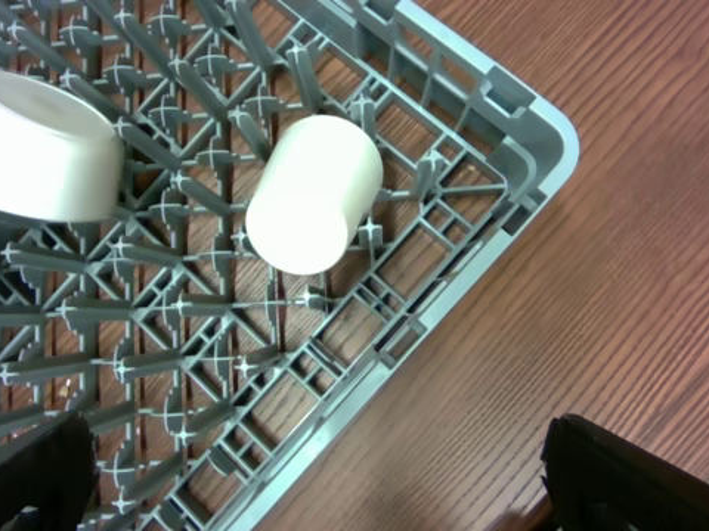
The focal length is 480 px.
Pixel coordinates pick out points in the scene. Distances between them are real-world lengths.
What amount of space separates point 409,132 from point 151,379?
0.909ft

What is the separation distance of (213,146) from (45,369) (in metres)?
0.191

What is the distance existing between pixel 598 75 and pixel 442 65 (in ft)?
0.508

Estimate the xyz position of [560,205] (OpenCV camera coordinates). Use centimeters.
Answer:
(15.1, -4.4, 36.3)

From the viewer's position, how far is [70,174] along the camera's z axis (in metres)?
0.279

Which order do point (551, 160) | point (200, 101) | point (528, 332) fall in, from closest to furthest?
point (551, 160)
point (200, 101)
point (528, 332)

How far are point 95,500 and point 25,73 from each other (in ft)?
1.140

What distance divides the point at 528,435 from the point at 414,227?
0.168 metres

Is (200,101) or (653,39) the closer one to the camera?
(200,101)

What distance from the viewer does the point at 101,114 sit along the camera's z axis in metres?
0.327

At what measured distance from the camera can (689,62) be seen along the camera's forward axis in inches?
14.61

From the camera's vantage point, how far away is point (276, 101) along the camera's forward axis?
350 millimetres

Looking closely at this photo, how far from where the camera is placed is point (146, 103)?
1.204 ft

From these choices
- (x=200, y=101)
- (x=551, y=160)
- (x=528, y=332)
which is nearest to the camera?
(x=551, y=160)

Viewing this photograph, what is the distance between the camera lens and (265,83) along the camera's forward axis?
362 millimetres

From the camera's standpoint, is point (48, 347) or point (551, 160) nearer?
point (551, 160)

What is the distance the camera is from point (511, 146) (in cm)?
30.8

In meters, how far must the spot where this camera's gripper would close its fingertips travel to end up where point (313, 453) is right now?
0.170

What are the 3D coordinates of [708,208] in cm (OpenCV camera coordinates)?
(25.2, -4.1, 35.9)

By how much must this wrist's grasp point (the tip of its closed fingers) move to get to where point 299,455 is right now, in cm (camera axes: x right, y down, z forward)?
(-2.2, 6.6, 15.7)

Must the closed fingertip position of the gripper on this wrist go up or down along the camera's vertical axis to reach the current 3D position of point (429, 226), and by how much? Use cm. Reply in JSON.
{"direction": "up", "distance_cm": 6.2}

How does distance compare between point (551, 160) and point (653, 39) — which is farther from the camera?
point (653, 39)

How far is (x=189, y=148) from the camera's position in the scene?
1.185 ft

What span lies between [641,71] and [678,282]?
0.159 meters

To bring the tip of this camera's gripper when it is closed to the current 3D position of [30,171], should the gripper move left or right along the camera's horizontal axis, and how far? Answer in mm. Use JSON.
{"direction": "left", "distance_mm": 184}

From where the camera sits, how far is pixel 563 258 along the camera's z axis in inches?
14.13

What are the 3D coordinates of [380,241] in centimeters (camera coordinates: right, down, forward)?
(1.6, -1.6, 31.4)
